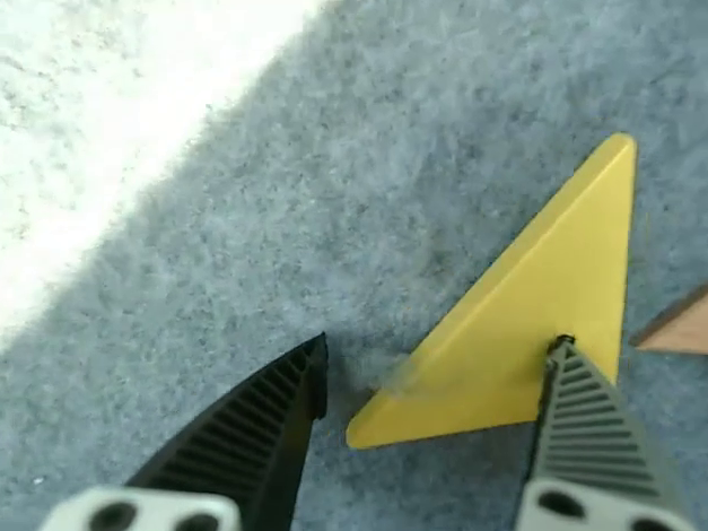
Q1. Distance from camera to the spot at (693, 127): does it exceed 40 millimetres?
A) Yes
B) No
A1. A

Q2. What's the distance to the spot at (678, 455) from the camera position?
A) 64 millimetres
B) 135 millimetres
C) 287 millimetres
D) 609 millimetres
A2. B

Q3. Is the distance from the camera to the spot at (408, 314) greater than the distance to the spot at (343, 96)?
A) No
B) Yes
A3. B

